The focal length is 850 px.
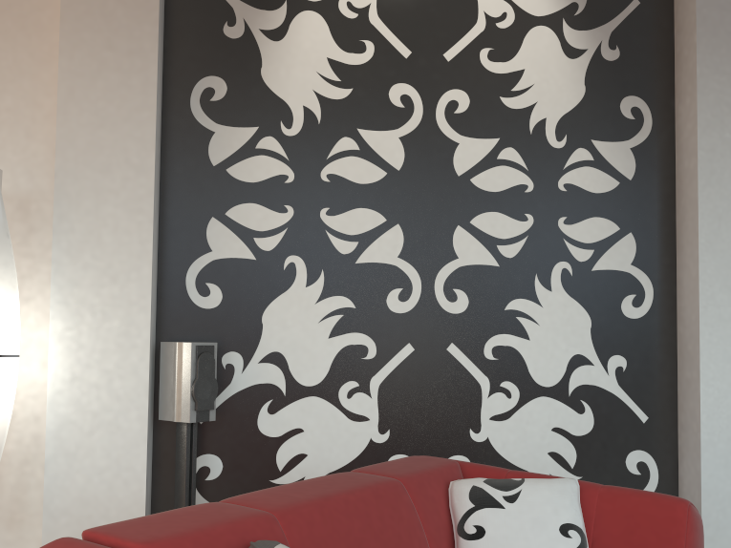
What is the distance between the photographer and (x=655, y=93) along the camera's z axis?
13.4ft

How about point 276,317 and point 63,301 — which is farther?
point 276,317

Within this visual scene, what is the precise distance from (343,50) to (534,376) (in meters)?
1.73

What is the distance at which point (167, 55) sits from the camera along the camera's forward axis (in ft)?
12.3

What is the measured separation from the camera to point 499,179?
393 cm

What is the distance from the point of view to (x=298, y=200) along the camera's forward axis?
12.4 feet

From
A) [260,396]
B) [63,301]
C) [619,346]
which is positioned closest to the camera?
[63,301]

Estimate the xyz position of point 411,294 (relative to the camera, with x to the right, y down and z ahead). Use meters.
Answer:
(0.21, 0.09, 3.84)

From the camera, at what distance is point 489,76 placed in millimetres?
3960

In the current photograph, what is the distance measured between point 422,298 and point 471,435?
660 mm

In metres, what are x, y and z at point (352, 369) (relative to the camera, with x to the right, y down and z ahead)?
(-0.06, 0.43, 3.77)

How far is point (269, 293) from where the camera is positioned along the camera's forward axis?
147 inches

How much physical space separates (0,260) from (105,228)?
0.44 m

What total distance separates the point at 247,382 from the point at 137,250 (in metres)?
0.75

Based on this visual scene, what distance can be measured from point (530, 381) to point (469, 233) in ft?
2.41

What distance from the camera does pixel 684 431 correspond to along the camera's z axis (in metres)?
3.90

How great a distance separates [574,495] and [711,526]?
5.13ft

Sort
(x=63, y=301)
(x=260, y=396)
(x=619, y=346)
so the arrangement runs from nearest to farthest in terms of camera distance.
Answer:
(x=63, y=301) → (x=260, y=396) → (x=619, y=346)

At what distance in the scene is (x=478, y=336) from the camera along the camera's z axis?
3862 mm

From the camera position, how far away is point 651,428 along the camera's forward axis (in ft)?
12.9

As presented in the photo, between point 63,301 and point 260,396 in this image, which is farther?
point 260,396

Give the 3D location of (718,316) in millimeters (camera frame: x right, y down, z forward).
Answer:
(1582, 191, 3813)
